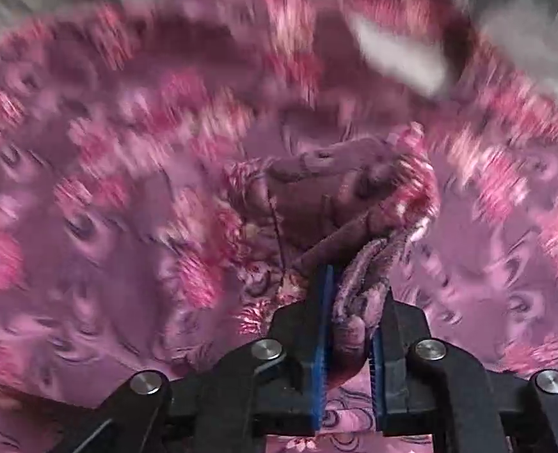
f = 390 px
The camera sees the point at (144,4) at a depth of 18.4 cm.
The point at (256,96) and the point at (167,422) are 16.0 cm apart.
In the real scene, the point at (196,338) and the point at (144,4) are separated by 17.3 cm, point to point.
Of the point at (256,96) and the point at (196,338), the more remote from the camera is the point at (256,96).
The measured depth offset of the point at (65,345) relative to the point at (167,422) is 9.2 cm.
